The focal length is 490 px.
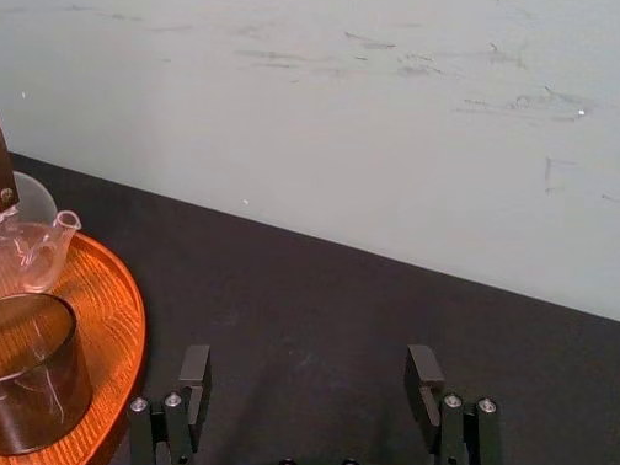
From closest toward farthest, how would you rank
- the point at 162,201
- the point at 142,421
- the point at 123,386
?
1. the point at 142,421
2. the point at 123,386
3. the point at 162,201

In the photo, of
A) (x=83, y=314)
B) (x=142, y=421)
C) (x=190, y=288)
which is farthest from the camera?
(x=190, y=288)

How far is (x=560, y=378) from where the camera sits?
0.337 m

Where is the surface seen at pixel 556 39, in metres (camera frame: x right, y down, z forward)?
(0.163, -0.128, 0.320)

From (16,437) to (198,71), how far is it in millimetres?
318

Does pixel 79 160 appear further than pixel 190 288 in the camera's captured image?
Yes

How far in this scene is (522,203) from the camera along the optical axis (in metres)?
0.382

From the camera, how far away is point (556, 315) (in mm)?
393

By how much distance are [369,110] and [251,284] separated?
6.79 inches

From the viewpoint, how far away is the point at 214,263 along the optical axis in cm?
42.4

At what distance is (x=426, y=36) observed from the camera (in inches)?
13.70

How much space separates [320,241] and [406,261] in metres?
0.082

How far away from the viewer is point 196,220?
19.06 inches

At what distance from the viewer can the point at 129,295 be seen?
1.220ft

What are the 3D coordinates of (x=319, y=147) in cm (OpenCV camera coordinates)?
(0.8, -7.6, 42.5)

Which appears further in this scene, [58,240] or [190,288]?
[190,288]

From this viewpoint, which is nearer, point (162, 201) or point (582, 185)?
point (582, 185)

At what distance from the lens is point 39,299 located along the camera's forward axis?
0.901 ft

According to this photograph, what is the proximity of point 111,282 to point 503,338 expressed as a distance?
30.7 centimetres

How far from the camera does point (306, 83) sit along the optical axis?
400mm

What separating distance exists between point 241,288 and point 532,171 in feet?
0.797

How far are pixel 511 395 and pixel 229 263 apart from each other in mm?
240

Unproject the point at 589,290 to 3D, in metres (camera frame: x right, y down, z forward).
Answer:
(0.224, 0.047, 0.396)
